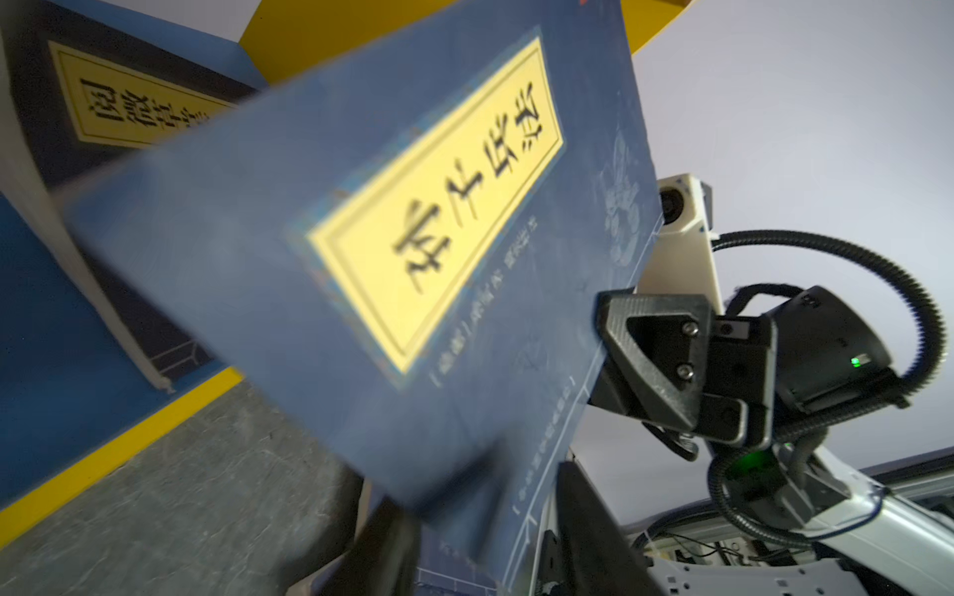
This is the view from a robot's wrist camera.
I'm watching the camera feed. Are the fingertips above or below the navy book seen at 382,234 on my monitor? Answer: Below.
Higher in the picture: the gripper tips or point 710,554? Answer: The gripper tips.
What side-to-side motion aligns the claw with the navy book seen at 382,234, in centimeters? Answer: 1.7 centimeters left.
